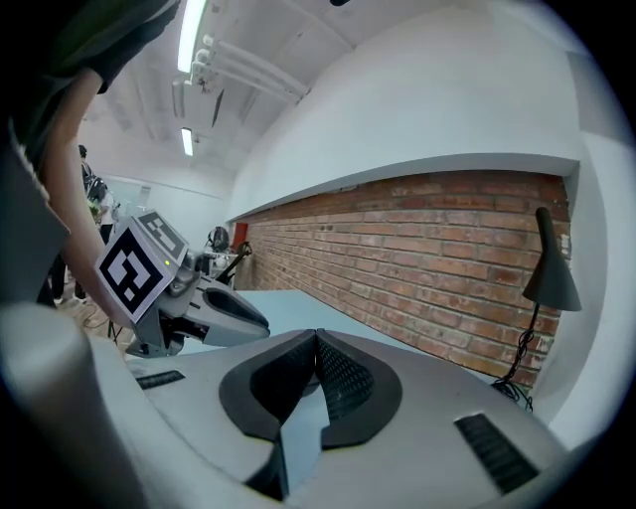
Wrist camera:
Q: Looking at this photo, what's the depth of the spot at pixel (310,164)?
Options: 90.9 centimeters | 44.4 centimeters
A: 90.9 centimeters
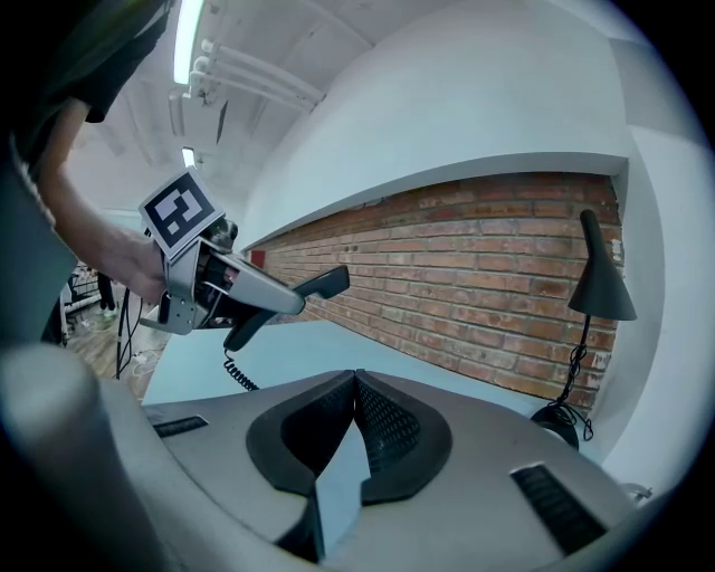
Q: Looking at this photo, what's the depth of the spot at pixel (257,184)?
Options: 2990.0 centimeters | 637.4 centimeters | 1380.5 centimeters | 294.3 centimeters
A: 294.3 centimeters
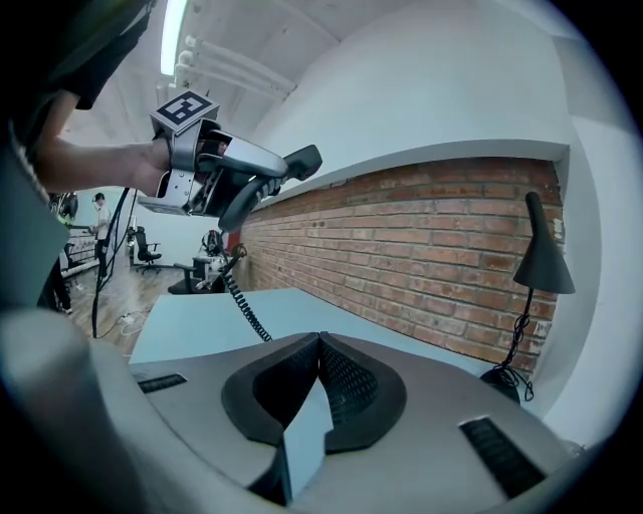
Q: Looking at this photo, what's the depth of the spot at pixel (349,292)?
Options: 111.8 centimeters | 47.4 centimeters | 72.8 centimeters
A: 72.8 centimeters
